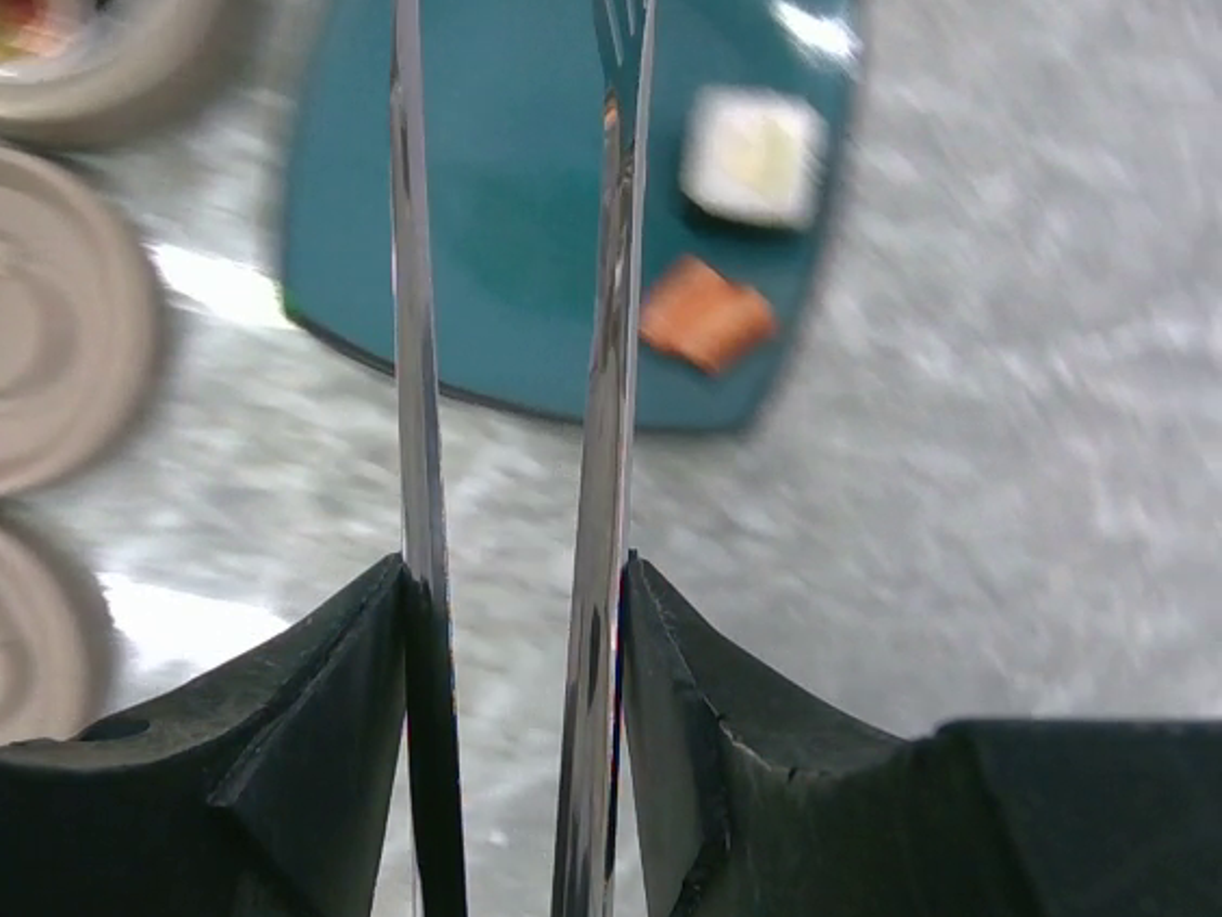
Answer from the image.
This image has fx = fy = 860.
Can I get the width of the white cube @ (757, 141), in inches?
I'd say 1.8 in.
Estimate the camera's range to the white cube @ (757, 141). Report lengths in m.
It's 0.276 m away.
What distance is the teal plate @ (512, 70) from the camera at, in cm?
About 29.1 cm.
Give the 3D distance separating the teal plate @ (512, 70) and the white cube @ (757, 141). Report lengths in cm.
8.7 cm or so.
